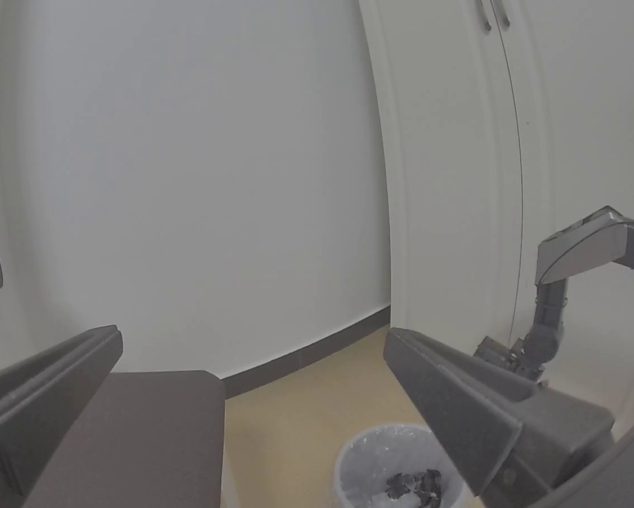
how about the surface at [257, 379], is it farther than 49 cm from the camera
yes

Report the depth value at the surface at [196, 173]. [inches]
28.7

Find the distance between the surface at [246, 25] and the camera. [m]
0.713

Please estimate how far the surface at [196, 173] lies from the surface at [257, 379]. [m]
0.720

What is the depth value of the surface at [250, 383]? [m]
0.977

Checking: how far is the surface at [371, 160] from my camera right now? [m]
1.126

